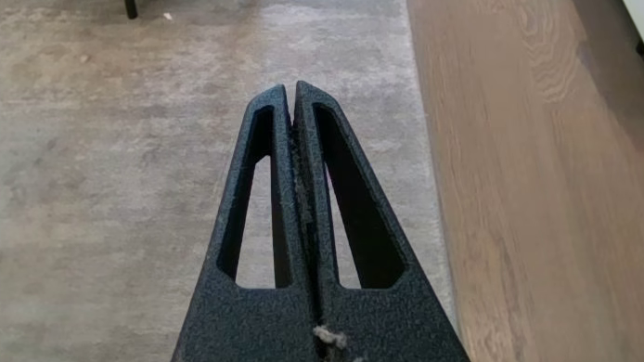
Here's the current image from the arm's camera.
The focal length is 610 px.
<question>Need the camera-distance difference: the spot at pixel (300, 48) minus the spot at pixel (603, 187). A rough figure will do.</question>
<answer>0.2 meters.</answer>
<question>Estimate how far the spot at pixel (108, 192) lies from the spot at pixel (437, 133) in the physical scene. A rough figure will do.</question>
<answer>0.7 meters.</answer>
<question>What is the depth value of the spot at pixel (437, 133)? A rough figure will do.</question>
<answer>1.4 meters.</answer>
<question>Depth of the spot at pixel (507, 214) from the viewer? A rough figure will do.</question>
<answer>1.3 meters.</answer>
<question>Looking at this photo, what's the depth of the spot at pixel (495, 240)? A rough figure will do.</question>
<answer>1.3 meters.</answer>
